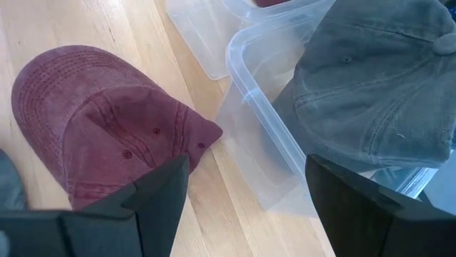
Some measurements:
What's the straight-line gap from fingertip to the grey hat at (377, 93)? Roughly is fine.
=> 6in
